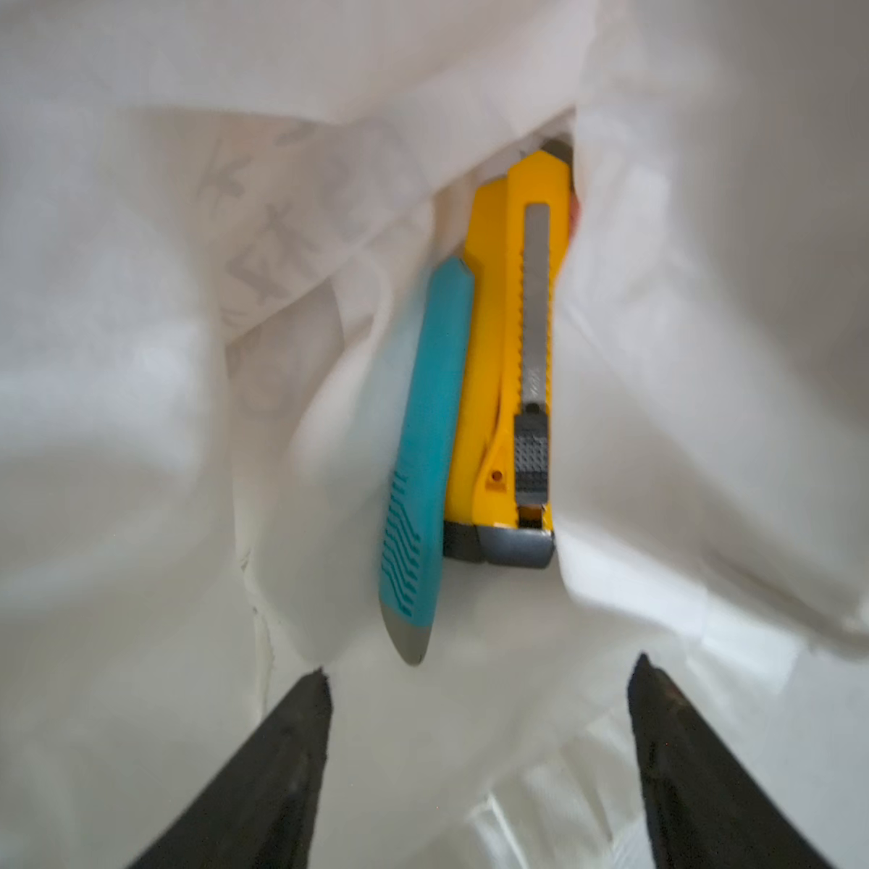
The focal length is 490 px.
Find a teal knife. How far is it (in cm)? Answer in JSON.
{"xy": [423, 452], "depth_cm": 18.6}
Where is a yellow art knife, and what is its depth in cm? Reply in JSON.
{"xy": [507, 360], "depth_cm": 18.7}
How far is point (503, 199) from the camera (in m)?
0.189
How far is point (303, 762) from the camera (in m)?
0.083
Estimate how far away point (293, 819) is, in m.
0.082
